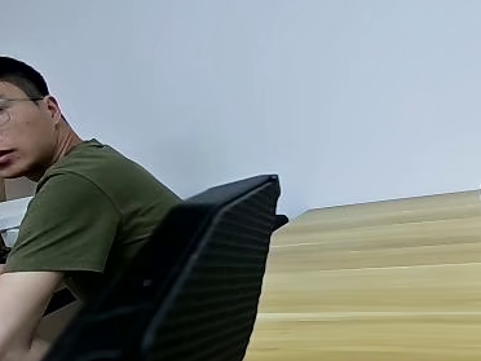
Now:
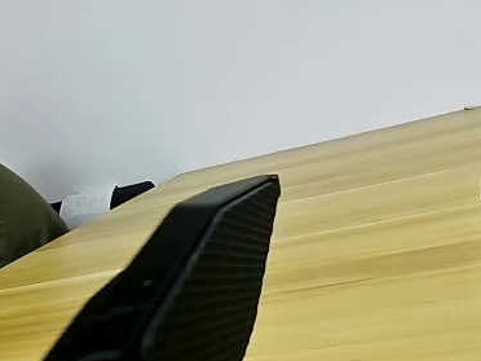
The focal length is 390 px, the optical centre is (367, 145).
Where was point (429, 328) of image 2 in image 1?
out of view
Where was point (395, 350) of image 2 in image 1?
out of view
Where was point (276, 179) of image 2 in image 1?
on the gripper
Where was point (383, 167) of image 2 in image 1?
out of view
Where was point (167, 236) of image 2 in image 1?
on the gripper
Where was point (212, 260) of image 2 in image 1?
on the gripper
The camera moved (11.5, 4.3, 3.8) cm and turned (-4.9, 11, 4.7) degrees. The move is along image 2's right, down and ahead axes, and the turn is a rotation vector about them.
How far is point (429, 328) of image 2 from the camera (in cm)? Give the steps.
In image 1: out of view, so can't triangulate
Depth ≈ 24.7 cm
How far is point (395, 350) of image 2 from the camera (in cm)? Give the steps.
In image 1: out of view, so can't triangulate
Depth ≈ 23.6 cm
